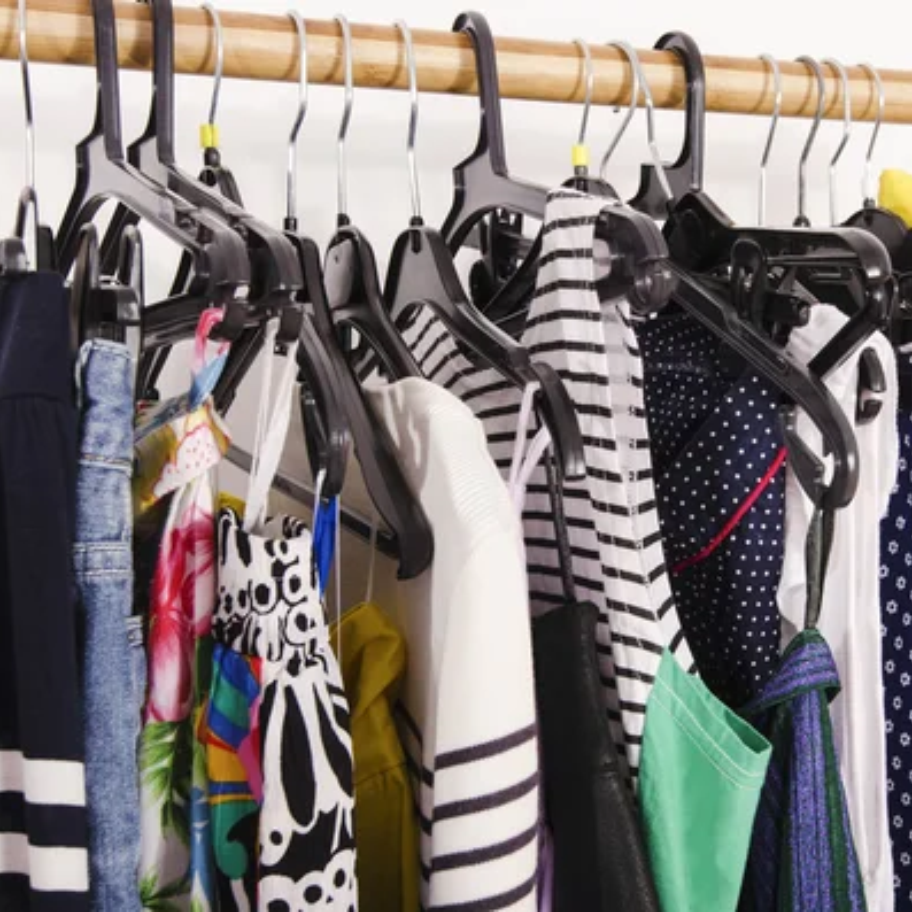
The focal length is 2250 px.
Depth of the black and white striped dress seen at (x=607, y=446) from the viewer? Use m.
I'd say 1.39 metres.
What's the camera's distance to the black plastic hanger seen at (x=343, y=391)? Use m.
Its depth is about 1.37 metres.
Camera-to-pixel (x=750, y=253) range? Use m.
It's roughly 1.48 metres from the lens.
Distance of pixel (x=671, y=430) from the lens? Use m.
It's roughly 1.56 metres from the lens.
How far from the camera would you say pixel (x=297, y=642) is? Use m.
Estimated at 1.28 metres.
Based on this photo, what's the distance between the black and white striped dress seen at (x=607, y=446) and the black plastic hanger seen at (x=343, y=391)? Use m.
Roughly 0.17 metres in a straight line.
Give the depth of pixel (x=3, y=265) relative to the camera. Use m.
1.26 metres, roughly.
